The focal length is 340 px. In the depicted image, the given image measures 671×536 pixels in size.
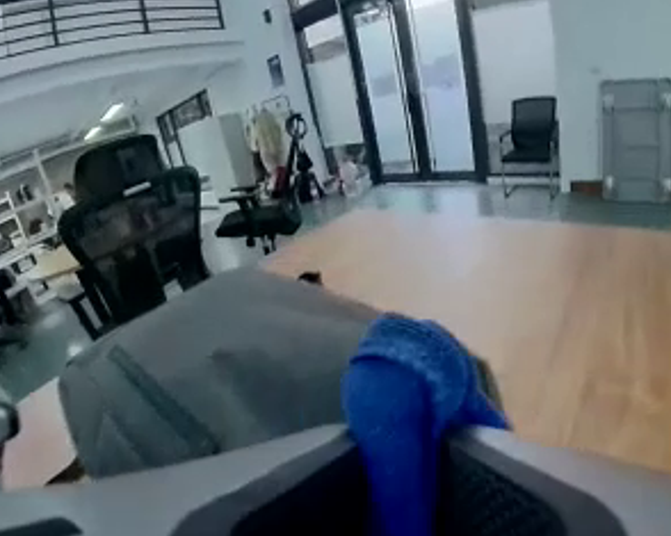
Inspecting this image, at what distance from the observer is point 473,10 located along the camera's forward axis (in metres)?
3.075

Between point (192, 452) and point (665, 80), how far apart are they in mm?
3715

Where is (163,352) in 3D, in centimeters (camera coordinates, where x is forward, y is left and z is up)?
(28.3, 14.7, -7.1)

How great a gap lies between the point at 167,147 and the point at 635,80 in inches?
299.78

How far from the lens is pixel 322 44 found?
4626mm

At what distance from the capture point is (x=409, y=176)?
15.068 feet

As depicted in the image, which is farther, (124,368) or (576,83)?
(576,83)

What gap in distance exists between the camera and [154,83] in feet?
16.587

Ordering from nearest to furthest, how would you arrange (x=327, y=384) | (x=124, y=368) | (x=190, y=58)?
1. (x=327, y=384)
2. (x=124, y=368)
3. (x=190, y=58)

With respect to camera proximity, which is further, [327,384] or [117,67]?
[117,67]

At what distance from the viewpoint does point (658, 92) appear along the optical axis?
77.23 inches

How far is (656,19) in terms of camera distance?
1744 mm

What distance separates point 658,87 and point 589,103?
25.51 inches

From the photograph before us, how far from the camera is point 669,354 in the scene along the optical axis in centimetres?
28.3

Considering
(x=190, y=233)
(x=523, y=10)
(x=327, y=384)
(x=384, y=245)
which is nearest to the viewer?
(x=327, y=384)

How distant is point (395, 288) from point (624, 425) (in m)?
0.404

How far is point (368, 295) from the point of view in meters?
0.595

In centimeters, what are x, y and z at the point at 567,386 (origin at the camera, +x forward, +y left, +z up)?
(30.6, -24.1, -13.0)

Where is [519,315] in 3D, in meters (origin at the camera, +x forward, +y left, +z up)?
(0.432, -0.251, -0.069)

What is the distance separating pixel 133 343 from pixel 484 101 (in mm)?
4187

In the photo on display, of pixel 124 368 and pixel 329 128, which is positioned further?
pixel 329 128

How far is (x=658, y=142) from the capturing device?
211.0cm

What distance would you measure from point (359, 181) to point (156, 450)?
15.871 feet
